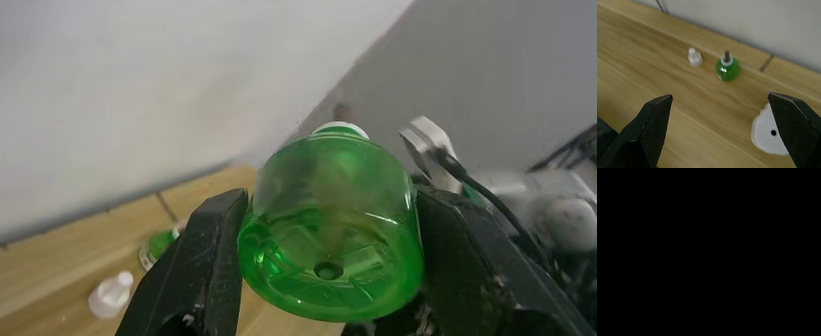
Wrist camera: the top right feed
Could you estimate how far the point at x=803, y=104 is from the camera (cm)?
Around 7.3 cm.
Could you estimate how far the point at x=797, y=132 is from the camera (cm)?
Around 6.8 cm.
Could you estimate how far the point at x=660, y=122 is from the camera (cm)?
Around 7.5 cm.
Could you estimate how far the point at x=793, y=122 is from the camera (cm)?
Around 7.0 cm.
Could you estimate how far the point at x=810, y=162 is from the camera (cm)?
Around 6.2 cm.
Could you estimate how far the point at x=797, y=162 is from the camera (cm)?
Around 7.0 cm.
